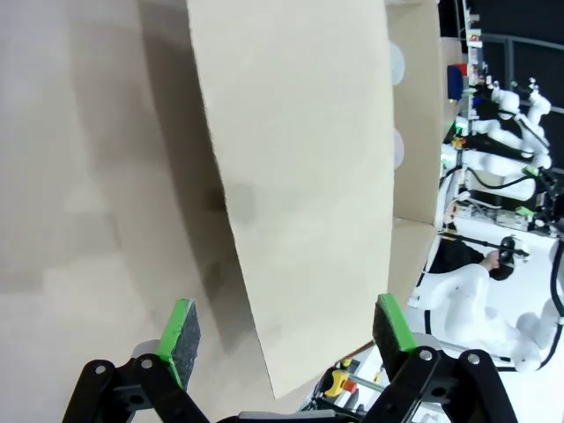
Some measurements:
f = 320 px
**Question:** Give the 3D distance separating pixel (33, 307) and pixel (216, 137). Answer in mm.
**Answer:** 131

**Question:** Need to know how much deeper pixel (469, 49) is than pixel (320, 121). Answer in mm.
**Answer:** 2785

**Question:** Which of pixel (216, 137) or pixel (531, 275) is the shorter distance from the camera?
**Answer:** pixel (216, 137)

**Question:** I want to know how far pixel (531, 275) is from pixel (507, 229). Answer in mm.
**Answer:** 940

